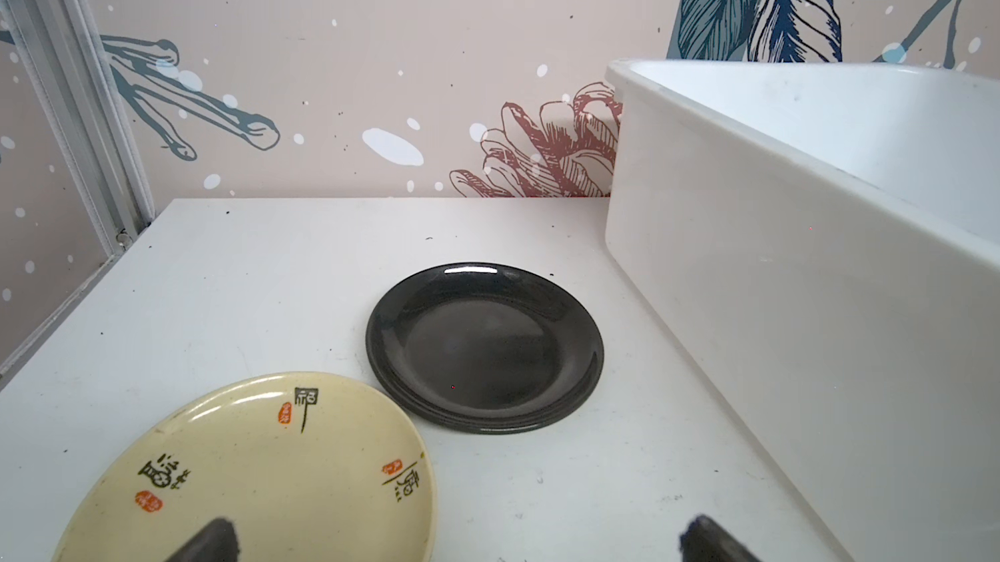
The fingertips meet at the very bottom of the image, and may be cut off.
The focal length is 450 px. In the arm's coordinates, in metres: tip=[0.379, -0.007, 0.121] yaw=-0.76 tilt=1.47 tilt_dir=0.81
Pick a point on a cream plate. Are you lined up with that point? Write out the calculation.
Cream plate: at (294, 453)
Spot straight below the gripper: below the picture
Offset right in the picture: about -0.079 m
Offset up in the picture: about 0.102 m
Picture right, in the arm's axes = (cos(yaw), sin(yaw)) = (cos(-0.76), sin(-0.76)) = (0.725, -0.689)
Picture up, in the arm's axes = (-sin(yaw), cos(yaw)) = (0.689, 0.725)
Move = offset right * picture right + offset up * picture up = -0.079 * (0.725, -0.689) + 0.102 * (0.689, 0.725) = (0.013, 0.128) m
New position = tip + move = (0.379, -0.007) + (0.013, 0.128) = (0.392, 0.121) m
Length of the move = sqrt(0.013^2 + 0.128^2) = 0.129 m
Lined up (within 0.02 m)? 0.129 >= 0.02, so no
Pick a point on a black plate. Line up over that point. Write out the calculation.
Black plate: at (484, 345)
Spot straight below the gripper: below the picture
Offset right in the picture: about 0.024 m
Offset up in the picture: about 0.179 m
Picture right, in the arm's axes = (cos(yaw), sin(yaw)) = (cos(-0.76), sin(-0.76)) = (0.725, -0.689)
Picture up, in the arm's axes = (-sin(yaw), cos(yaw)) = (0.689, 0.725)
Move = offset right * picture right + offset up * picture up = 0.024 * (0.725, -0.689) + 0.179 * (0.689, 0.725) = (0.141, 0.113) m
New position = tip + move = (0.379, -0.007) + (0.141, 0.113) = (0.520, 0.106) m
Length of the move = sqrt(0.141^2 + 0.113^2) = 0.181 m
Lined up before moving (within 0.02 m)? 0.181 >= 0.02, so no
